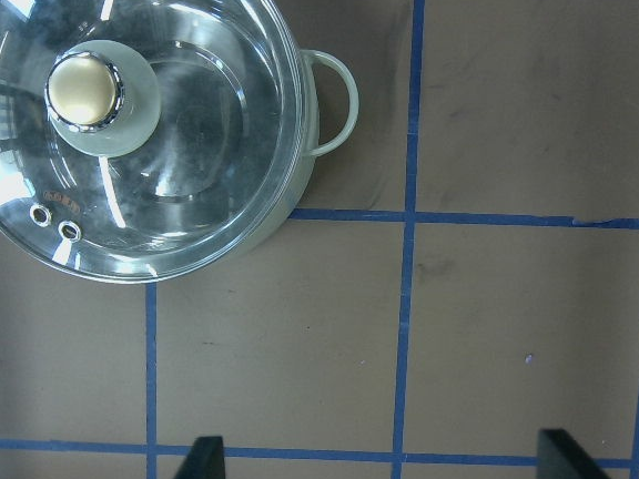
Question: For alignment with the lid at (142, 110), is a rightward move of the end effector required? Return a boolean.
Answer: False

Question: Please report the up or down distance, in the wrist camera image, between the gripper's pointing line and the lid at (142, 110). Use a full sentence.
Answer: In the end effector's frame, the lid at (142, 110)'s up/down displacement from the approach line is 12.9cm up.

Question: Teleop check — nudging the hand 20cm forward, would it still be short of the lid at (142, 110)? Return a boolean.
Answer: False

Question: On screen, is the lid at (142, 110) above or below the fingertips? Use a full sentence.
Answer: In the image, the lid at (142, 110) is above the fingertips.

